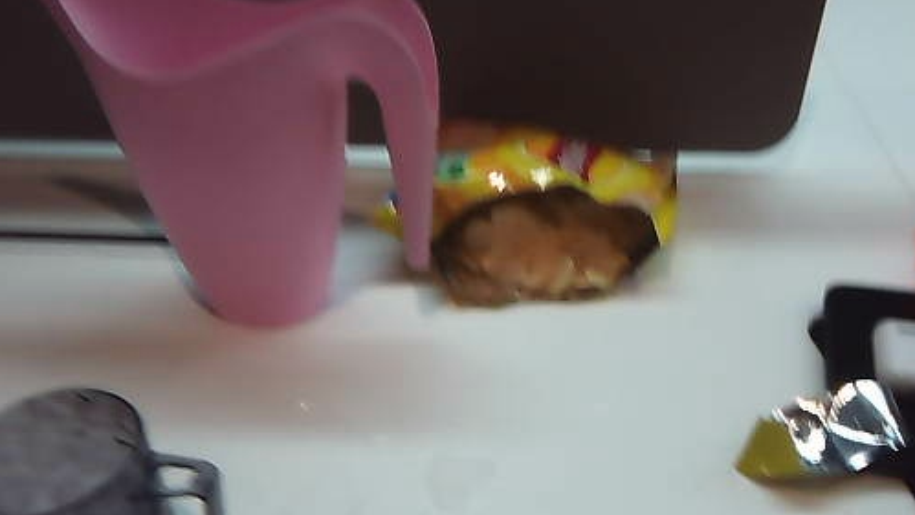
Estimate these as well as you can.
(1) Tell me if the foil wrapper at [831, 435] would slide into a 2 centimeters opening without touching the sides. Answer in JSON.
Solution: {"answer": false}
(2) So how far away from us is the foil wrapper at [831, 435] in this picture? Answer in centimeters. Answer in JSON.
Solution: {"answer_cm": 45.1}
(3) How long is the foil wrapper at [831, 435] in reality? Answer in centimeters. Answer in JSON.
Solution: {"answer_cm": 9.0}
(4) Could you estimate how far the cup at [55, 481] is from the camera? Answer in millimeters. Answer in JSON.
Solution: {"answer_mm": 348}
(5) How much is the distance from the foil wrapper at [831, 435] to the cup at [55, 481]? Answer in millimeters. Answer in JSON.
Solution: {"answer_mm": 381}
